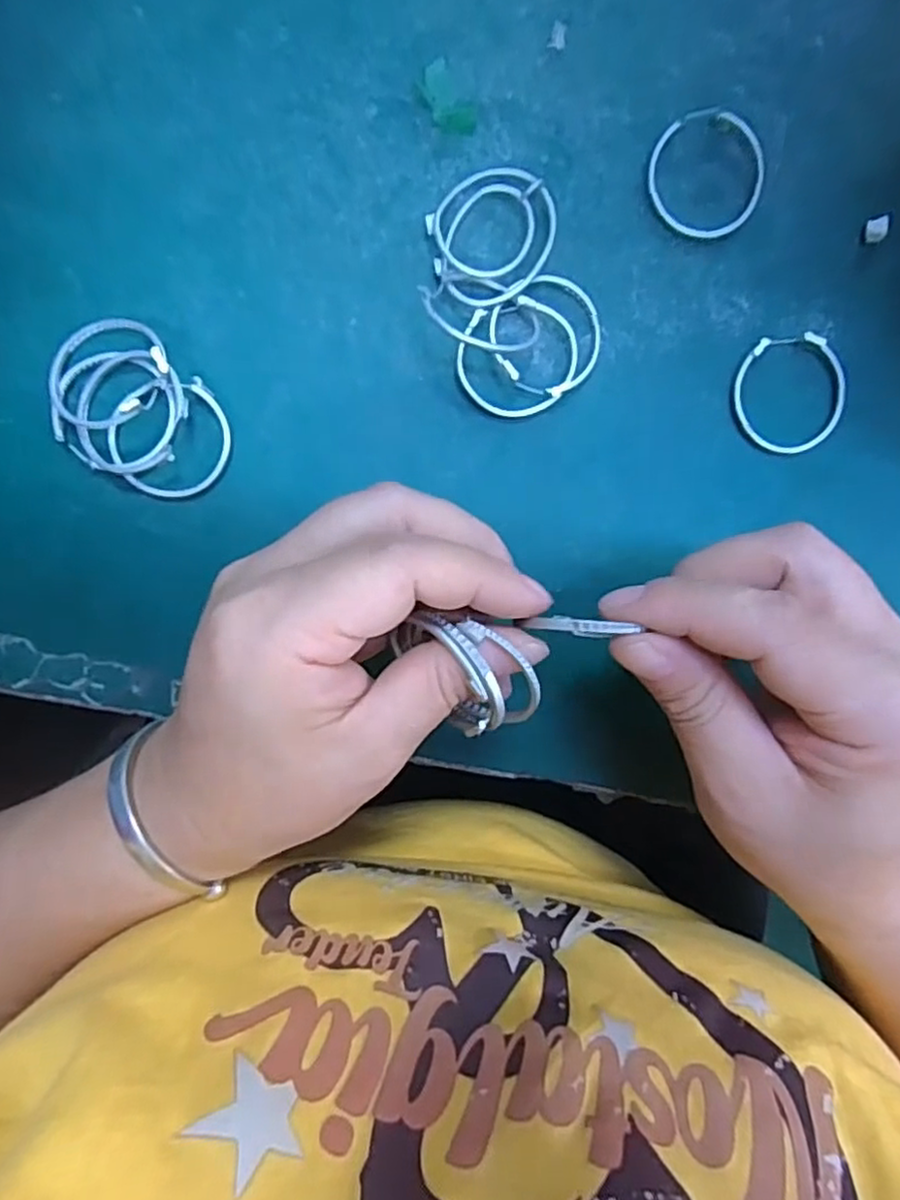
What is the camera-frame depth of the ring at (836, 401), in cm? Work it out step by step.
Opposite edges: (788, 337), (788, 457)
Actual span across the view ≈ 4.2 cm
Span in the image = 457 - 337 = 120 px
Focal length ≈ 670 px
Distance from the camera = focal length × actual span / span in the image = 670 × 4.2 / 120 = 23.4 cm
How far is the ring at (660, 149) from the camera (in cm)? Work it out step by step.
Opposite edges: (705, 108), (705, 243)
Actual span across the view ≈ 4.6 cm
Span in the image = 243 - 108 = 135 px
Distance from the camera = focal length × actual span / span in the image = 670 × 4.6 / 135 = 22.8 cm
